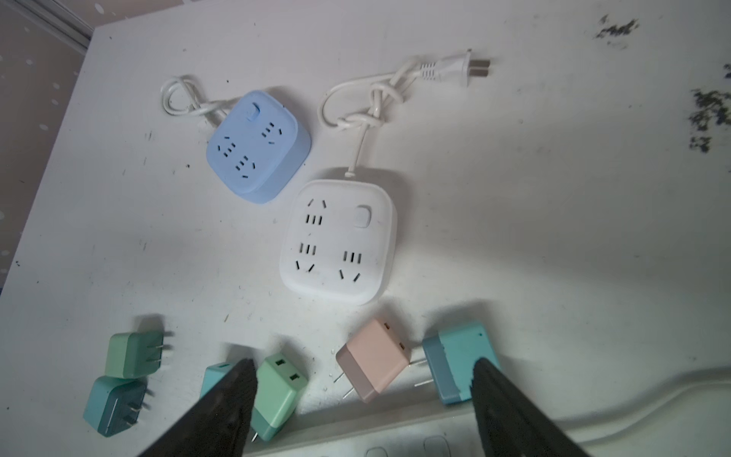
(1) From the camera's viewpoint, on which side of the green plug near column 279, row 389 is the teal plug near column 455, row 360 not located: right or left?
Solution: Left
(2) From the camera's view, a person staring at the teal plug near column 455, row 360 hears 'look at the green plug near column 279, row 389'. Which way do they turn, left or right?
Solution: Left
